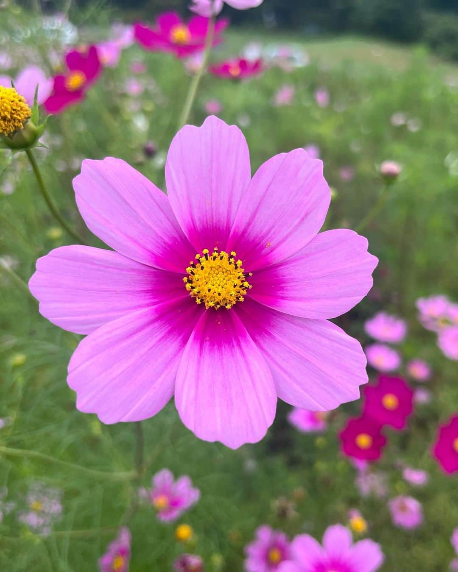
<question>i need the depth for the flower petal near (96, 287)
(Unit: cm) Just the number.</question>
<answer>13.5</answer>
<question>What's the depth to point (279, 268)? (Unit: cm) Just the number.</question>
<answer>15.0</answer>
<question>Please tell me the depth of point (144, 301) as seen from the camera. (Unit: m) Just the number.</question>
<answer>0.143</answer>
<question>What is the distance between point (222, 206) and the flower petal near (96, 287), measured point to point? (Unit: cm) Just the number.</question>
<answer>3.7</answer>
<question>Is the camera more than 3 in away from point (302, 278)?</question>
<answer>Yes</answer>
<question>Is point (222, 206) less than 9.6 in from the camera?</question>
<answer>Yes</answer>
